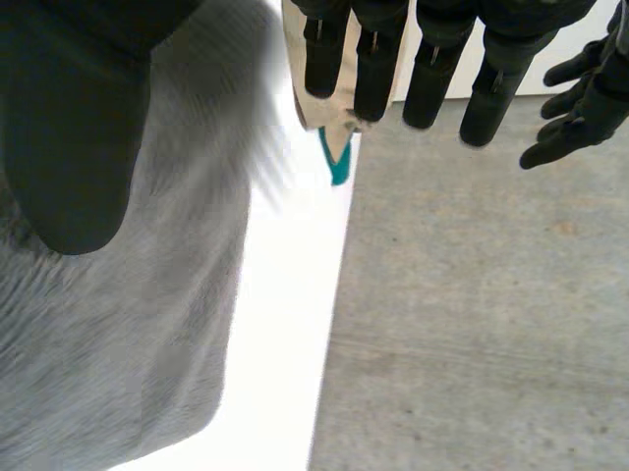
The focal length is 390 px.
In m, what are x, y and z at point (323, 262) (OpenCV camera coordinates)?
(0.022, 0.051, 0.653)

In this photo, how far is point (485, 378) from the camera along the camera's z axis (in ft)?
2.032

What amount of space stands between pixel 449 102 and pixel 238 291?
75.5 cm

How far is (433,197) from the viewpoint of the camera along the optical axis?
79.3 cm

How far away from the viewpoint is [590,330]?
24.06 inches

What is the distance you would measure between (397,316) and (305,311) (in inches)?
8.61

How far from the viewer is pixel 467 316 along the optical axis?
67.0 centimetres

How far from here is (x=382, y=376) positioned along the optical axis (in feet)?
2.168

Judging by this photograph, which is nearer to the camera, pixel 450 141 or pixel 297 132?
pixel 297 132

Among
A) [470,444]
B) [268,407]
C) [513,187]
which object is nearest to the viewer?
[268,407]

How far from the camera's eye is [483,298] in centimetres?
67.6

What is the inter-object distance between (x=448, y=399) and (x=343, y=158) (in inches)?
17.29

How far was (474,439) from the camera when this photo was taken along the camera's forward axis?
1.919 ft

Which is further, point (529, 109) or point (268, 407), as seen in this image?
point (529, 109)

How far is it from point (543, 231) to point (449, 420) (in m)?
0.377

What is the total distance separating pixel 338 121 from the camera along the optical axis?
22.69 inches

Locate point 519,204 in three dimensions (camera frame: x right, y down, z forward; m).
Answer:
(0.400, -0.053, 0.739)

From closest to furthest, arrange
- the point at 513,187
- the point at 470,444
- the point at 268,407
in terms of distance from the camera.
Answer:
the point at 268,407, the point at 470,444, the point at 513,187

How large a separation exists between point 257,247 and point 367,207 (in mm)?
463

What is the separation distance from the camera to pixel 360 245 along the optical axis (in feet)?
2.575

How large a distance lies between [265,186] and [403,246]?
425mm

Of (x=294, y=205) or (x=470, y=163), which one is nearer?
(x=294, y=205)

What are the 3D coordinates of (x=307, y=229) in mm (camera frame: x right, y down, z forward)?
(-6, -4, 551)
